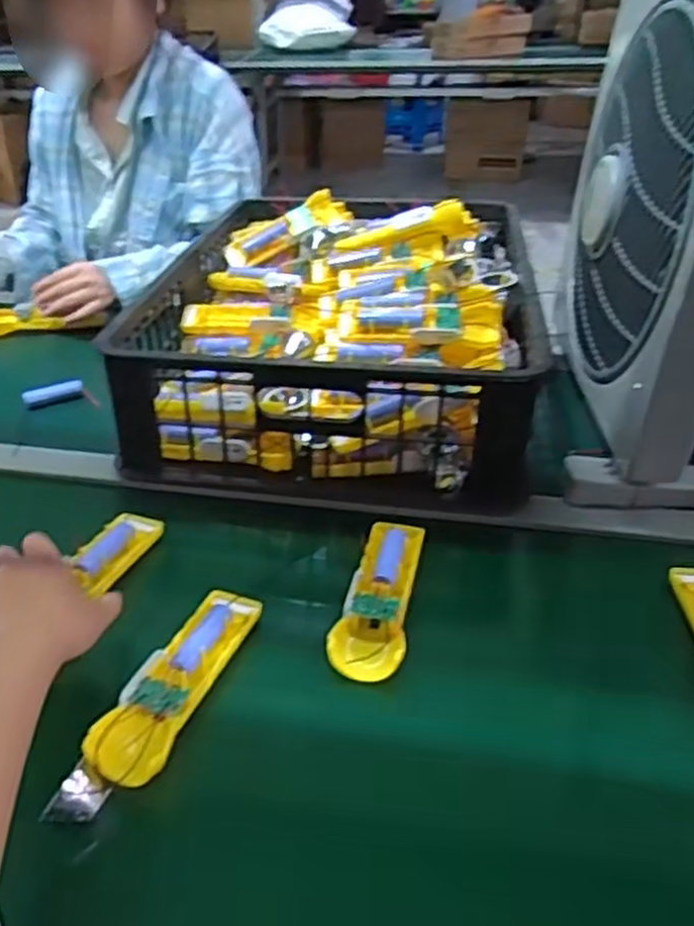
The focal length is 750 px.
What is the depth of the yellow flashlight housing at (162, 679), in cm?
52.5
